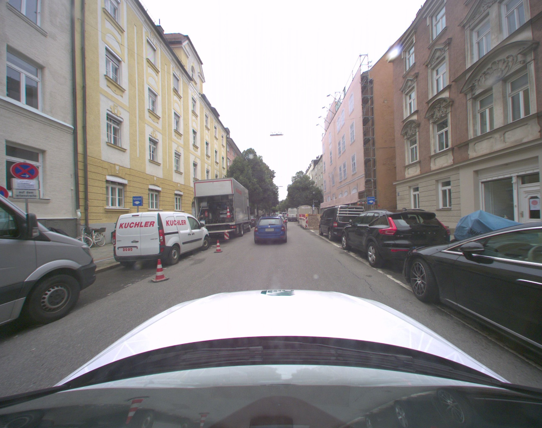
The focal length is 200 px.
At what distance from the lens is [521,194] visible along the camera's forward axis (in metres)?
8.24

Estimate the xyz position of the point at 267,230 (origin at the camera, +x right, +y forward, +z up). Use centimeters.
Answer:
(-36, 1008, -87)

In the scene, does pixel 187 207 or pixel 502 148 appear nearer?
pixel 502 148

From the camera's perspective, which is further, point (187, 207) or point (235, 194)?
point (187, 207)

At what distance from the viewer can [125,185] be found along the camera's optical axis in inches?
514

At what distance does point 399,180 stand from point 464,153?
5.97 meters

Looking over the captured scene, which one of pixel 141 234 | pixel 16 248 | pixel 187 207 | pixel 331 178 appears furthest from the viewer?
pixel 331 178

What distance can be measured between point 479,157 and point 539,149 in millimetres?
2091

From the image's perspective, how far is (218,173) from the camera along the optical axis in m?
31.6

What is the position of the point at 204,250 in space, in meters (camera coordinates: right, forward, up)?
(-3.22, 9.31, -1.69)

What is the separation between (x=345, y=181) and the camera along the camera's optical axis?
25.9 metres

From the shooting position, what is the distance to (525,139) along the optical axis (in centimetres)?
768

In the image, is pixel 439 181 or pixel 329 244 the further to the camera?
pixel 439 181

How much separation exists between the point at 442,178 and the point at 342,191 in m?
15.2

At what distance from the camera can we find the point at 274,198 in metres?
45.2

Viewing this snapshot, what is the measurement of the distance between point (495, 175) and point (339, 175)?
1973 cm

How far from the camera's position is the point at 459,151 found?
10.6 meters

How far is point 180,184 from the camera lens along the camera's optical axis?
65.1ft

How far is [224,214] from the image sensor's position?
522 inches

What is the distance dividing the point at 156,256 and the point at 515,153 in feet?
44.2

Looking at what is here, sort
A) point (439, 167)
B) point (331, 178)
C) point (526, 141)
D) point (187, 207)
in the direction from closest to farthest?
point (526, 141), point (439, 167), point (187, 207), point (331, 178)

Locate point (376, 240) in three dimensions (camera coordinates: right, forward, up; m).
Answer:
(2.75, 5.48, -0.74)

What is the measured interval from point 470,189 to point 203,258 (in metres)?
12.9
